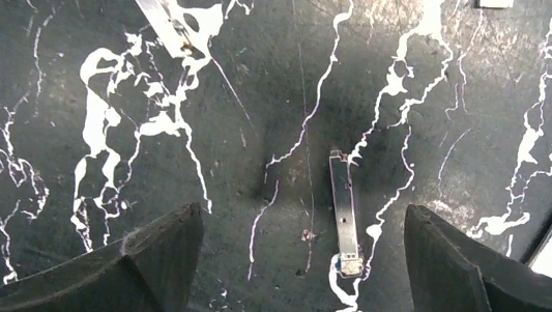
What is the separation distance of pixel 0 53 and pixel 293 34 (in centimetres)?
13.9

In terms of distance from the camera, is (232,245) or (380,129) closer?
(380,129)

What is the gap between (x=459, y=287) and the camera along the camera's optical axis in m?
0.09

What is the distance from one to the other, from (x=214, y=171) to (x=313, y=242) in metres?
0.06

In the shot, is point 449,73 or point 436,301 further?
point 449,73

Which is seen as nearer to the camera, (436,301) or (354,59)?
(436,301)

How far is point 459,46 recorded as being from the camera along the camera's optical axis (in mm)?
184

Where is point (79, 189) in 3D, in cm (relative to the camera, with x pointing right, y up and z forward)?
(-9.6, -1.6, 23.3)

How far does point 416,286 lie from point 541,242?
4.12 inches

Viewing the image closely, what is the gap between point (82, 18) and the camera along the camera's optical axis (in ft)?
0.70

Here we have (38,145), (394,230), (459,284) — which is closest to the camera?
(459,284)

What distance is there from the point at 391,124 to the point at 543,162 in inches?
2.73

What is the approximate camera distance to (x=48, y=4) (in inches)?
8.43

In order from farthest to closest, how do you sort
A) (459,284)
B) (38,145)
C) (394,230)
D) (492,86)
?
(38,145) > (394,230) > (492,86) > (459,284)

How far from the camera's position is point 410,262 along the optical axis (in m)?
0.14

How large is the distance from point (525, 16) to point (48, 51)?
0.698 feet

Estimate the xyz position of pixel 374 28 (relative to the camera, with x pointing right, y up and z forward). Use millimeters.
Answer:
(42, 55, 189)

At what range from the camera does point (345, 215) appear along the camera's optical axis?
8.21 inches

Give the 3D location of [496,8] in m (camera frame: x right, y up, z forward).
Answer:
(0.092, 0.061, 0.178)

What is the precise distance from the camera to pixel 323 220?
0.699 feet

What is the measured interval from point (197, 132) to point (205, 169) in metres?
0.02

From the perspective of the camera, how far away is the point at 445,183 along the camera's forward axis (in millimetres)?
198

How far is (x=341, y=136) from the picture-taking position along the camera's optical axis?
0.664 feet
